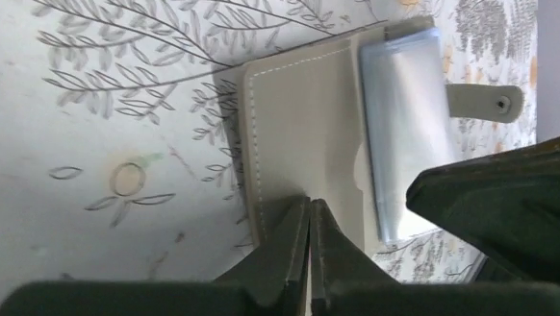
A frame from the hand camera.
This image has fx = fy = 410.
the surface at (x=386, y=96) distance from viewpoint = 17.6 cm
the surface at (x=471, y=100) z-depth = 21.6 cm
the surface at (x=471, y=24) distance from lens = 29.2 cm
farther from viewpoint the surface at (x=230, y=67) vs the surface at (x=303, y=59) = the surface at (x=303, y=59)
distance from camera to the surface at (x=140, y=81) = 10.6 cm
